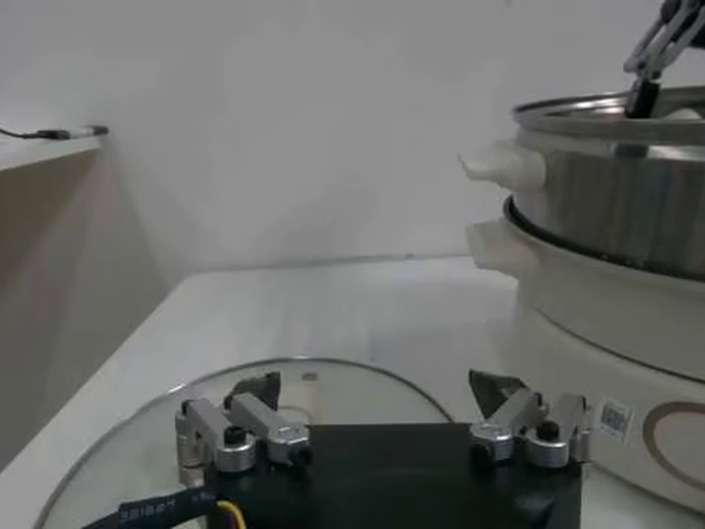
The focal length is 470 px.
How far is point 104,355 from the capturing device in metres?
0.771

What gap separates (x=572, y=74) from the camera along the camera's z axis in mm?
597

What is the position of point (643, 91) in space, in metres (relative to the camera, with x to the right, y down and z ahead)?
(0.218, -0.129, 0.351)

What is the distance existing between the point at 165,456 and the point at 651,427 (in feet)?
1.056

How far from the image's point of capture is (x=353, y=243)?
2.268 feet

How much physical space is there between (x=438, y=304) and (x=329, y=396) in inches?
8.15

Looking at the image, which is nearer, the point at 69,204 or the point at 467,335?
the point at 467,335

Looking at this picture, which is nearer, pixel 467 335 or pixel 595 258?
pixel 595 258

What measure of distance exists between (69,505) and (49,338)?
21.56 inches

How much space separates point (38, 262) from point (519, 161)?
730 mm

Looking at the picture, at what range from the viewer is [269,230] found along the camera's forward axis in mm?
691

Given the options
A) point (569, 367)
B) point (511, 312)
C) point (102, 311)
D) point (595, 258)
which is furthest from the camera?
point (102, 311)

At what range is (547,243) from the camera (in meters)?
0.280

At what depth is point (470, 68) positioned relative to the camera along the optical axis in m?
0.602

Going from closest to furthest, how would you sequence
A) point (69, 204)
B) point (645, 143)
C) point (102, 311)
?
point (645, 143) < point (69, 204) < point (102, 311)

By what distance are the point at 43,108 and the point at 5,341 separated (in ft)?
1.284

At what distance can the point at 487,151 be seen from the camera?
12.61 inches

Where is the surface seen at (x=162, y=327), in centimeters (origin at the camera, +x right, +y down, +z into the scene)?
(-22.2, 7.3, 55.1)

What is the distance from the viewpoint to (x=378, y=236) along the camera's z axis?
0.686m

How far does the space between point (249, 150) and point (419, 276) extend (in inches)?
11.47

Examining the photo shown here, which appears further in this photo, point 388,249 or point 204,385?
point 388,249

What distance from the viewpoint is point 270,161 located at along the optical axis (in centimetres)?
65.7

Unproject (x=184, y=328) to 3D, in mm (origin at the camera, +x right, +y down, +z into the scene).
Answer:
(-194, 74, 542)
